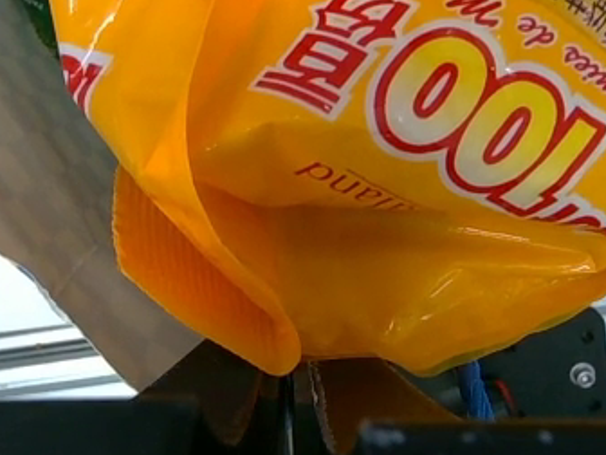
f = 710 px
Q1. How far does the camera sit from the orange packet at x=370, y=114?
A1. About 8.3 cm

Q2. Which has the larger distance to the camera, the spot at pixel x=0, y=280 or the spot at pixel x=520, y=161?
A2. The spot at pixel x=0, y=280

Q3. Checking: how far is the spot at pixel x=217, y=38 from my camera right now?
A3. About 8.4 cm

